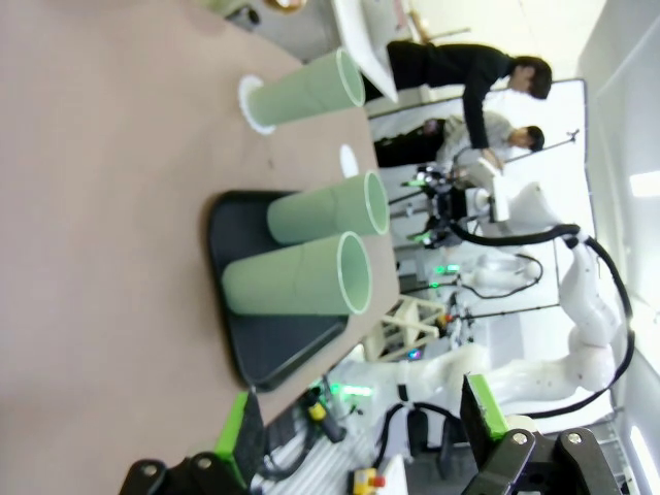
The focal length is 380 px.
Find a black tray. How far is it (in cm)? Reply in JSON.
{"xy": [271, 345], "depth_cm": 50.5}
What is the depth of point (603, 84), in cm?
301.9
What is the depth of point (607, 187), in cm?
351.9
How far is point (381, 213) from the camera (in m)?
0.523
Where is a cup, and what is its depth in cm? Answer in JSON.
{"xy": [317, 277], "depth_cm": 36.6}
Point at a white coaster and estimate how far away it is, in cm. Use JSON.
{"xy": [251, 83], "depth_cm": 54.1}
